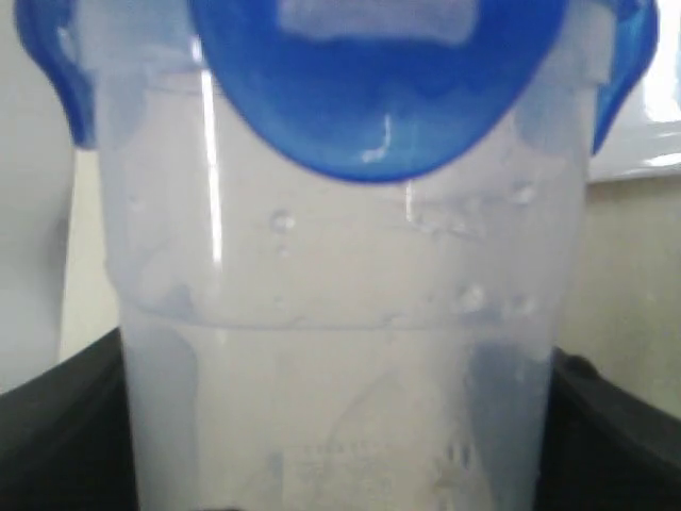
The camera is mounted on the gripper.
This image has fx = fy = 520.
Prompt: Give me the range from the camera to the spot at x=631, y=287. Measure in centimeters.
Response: 17.4 centimeters

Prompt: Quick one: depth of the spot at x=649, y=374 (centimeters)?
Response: 16.9 centimeters

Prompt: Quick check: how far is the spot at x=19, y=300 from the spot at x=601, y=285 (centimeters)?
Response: 40.5 centimeters

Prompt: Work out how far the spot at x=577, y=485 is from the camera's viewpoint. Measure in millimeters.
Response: 83 millimeters

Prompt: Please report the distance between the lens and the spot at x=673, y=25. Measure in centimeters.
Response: 16.9 centimeters

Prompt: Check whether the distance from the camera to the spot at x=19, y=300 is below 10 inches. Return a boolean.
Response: false

